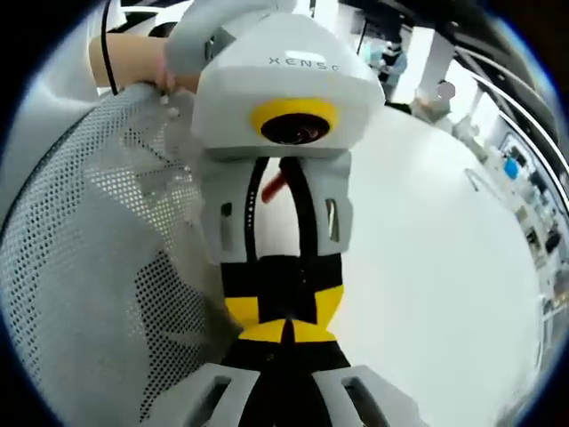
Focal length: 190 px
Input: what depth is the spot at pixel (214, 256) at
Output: 9.8 centimetres.
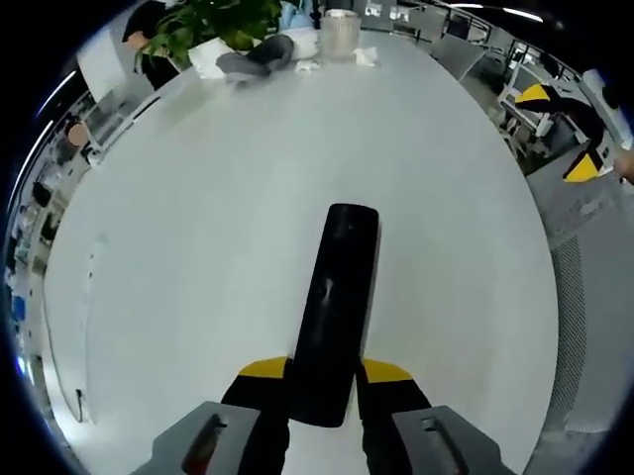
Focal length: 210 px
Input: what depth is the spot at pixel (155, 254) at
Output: 15.2 centimetres.
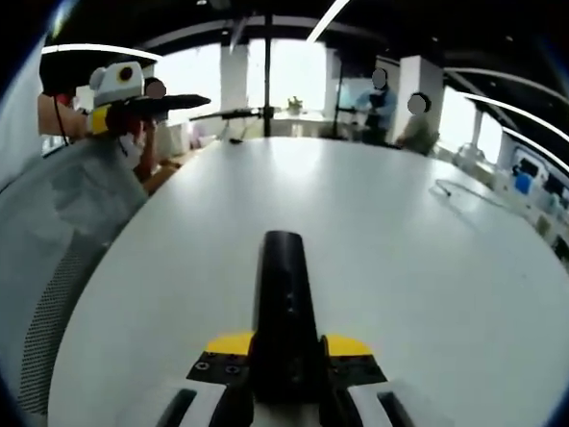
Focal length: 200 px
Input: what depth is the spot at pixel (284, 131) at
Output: 211.6 centimetres.
